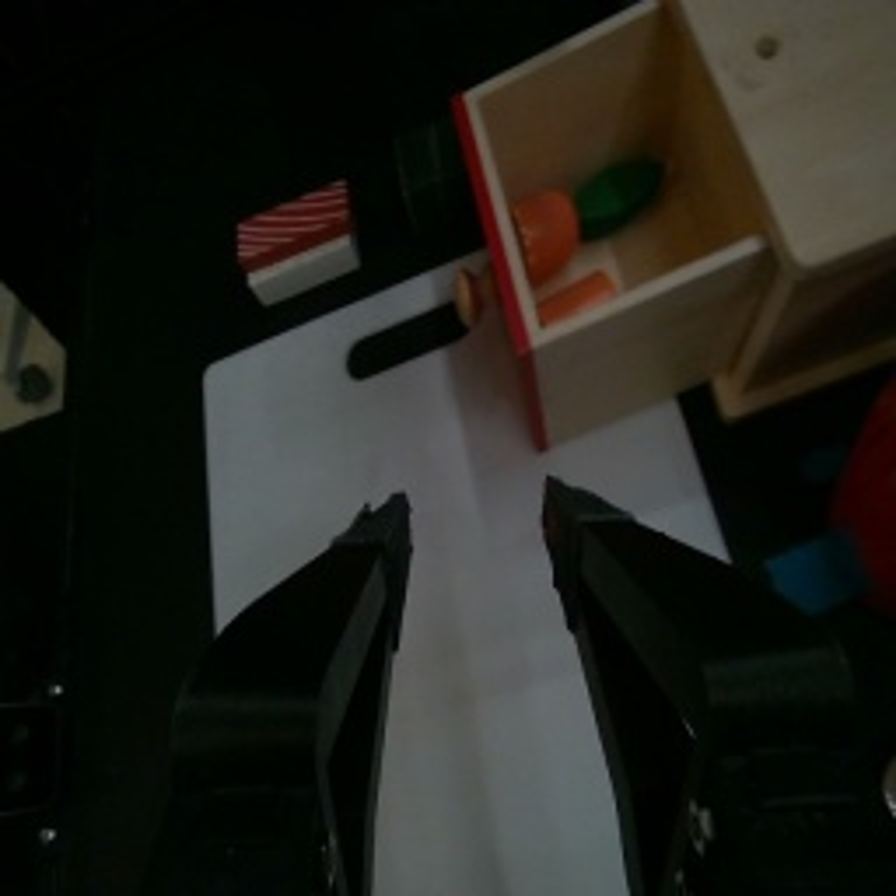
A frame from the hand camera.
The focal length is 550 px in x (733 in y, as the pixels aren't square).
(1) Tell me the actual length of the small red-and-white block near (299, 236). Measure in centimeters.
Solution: 7.7
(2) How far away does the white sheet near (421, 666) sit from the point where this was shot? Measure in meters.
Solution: 0.288
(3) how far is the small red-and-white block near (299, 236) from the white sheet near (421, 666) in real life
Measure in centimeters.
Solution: 21.3
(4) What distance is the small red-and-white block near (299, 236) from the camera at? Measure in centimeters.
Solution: 34.9
